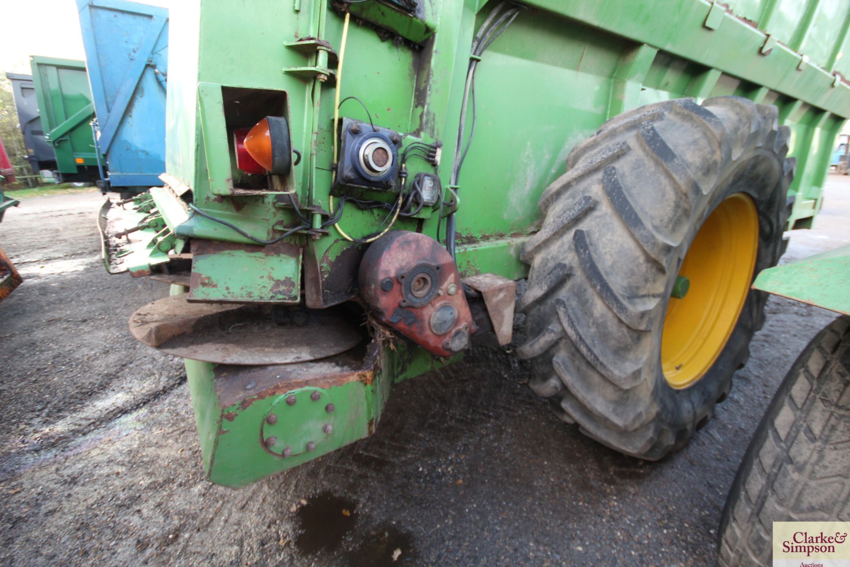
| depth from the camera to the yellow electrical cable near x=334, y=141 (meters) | 1.56 |
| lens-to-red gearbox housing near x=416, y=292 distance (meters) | 1.67 |
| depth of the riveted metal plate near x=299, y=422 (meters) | 1.55 |
